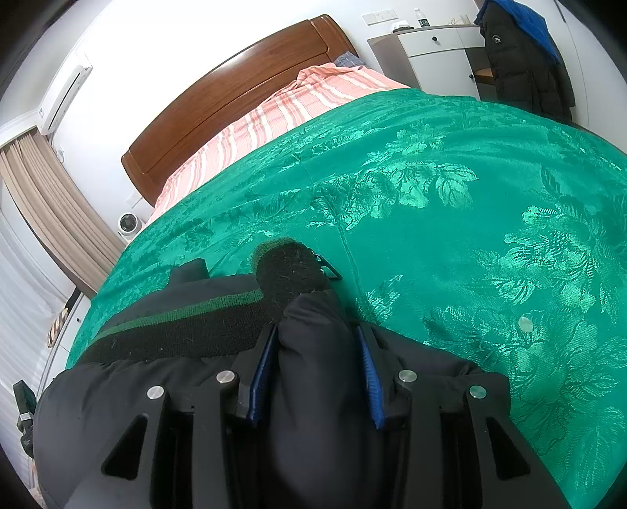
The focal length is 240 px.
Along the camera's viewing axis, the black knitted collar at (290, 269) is 12.9 centimetres out.
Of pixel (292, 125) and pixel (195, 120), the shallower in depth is pixel (292, 125).
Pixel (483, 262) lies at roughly 11.0 centimetres from the camera.
